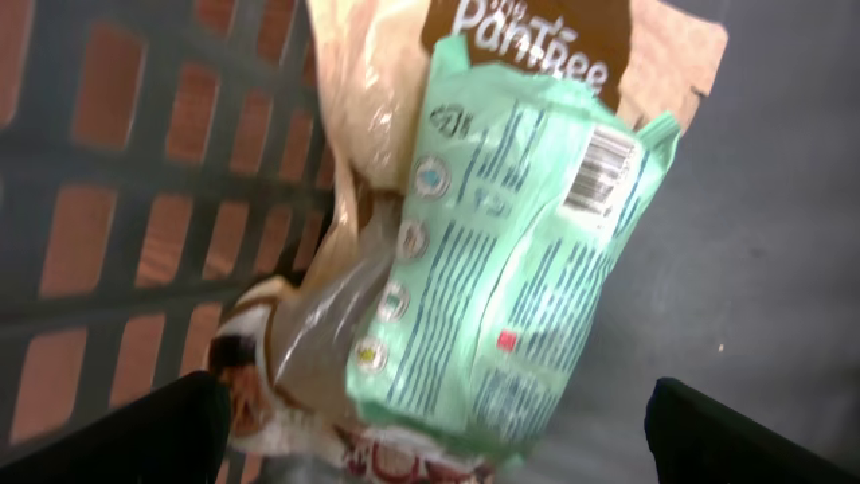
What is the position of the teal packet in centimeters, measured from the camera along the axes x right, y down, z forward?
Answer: 3.1, -1.9, 12.8
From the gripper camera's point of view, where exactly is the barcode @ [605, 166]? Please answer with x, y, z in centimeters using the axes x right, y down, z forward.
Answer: 5.0, -2.2, 12.6
